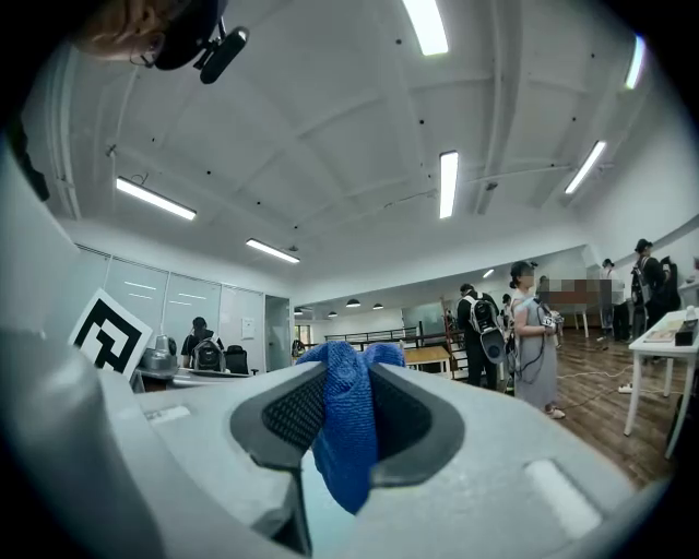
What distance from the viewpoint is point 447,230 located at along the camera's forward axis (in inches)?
132.03

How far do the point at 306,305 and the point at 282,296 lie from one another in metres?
0.725

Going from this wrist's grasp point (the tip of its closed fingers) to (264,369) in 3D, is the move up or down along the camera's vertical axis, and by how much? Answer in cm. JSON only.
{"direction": "down", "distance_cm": 198.6}

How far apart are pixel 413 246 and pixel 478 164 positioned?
2103 millimetres

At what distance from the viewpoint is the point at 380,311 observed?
5593mm

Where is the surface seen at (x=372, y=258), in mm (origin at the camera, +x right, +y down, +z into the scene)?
(486, -541, 3940)

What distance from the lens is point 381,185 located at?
2635 mm

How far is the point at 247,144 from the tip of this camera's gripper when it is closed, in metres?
2.833

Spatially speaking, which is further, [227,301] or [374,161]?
[227,301]

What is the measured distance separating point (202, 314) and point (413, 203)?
4619mm

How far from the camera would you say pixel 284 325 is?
4.146m

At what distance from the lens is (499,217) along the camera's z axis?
2877 millimetres

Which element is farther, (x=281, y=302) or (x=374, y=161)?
(x=281, y=302)

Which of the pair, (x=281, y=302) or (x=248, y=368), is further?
(x=281, y=302)

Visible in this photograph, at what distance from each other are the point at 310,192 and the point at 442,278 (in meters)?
3.156

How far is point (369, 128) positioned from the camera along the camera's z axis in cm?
169.6

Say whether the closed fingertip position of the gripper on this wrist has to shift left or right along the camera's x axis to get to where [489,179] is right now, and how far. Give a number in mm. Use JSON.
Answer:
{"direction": "right", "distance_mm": 1940}

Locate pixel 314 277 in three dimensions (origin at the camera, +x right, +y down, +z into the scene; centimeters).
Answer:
(-108.5, -7.2, 450.0)

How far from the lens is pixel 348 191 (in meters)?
2.759

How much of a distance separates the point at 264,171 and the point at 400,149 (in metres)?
2.082

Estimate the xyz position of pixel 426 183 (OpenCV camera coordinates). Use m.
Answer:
(1.329, -1.748, 2.580)

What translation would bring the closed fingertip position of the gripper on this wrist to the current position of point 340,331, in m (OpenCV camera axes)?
(-0.462, 1.823, 5.778)

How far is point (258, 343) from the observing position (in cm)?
328.3

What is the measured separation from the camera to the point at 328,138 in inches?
70.73

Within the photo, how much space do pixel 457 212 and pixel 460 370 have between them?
3.448 m

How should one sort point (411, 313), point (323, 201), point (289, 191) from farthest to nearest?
point (411, 313) > point (323, 201) > point (289, 191)

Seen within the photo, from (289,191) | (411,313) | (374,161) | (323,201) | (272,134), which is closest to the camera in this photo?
(272,134)
